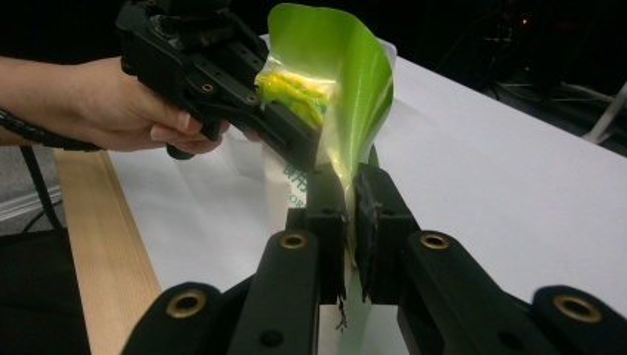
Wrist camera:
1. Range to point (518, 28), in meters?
Around 1.729 meters.
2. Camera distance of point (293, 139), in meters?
That's 0.163 meters.
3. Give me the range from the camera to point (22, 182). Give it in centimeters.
It's roughly 129.3 centimeters from the lens.
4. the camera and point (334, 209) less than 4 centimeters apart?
Nope.
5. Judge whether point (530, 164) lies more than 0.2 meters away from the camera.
Yep.
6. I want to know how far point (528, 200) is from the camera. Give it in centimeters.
Roughly 32.9 centimeters.
